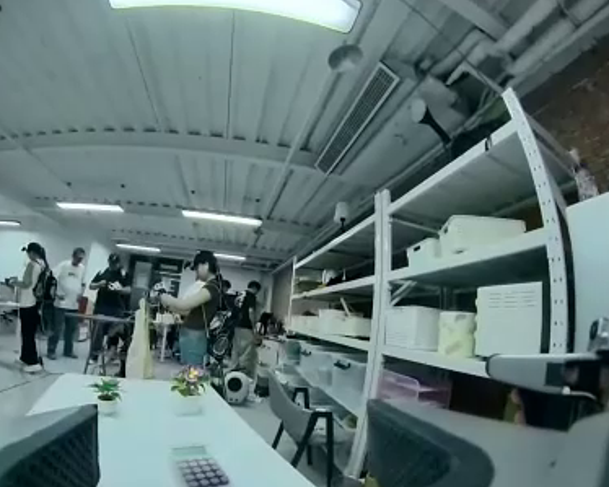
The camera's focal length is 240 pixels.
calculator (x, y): (202,471)
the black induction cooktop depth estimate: No black induction cooktop in view
